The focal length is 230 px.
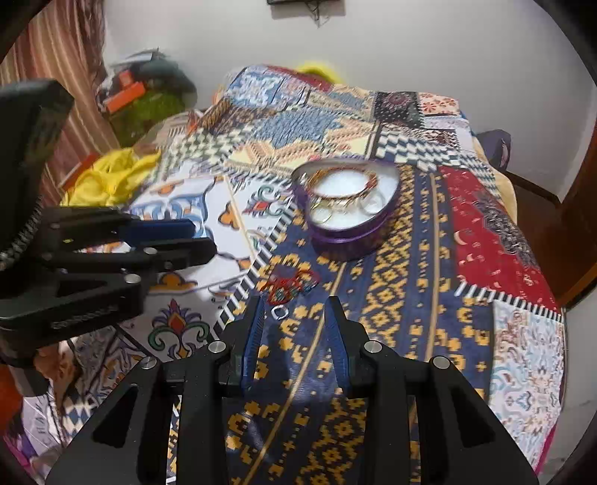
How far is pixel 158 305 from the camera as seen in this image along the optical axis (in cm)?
15.2

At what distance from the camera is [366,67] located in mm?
945

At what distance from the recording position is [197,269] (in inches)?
7.30

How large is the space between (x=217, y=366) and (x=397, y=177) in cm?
19.0

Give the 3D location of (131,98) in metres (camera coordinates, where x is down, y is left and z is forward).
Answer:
(-0.961, 1.032, 0.985)

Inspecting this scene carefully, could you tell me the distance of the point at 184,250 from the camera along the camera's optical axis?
13.0 cm

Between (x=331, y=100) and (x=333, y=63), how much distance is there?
0.854 metres

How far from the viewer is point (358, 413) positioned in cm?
10.0

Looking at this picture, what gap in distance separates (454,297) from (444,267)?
26mm

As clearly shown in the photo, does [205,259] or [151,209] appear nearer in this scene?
[205,259]

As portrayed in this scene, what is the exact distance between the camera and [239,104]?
495mm

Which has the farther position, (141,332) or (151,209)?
(151,209)

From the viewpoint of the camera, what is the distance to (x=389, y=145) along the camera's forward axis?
26.2 cm

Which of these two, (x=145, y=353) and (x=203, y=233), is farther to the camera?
(x=203, y=233)

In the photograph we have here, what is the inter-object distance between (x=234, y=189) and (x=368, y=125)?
0.730 feet

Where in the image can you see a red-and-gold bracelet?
(341, 183)

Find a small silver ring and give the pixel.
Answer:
[280,312]

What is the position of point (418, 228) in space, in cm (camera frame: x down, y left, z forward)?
(-1.6, -11.0, 17.7)

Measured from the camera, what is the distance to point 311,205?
0.578 feet
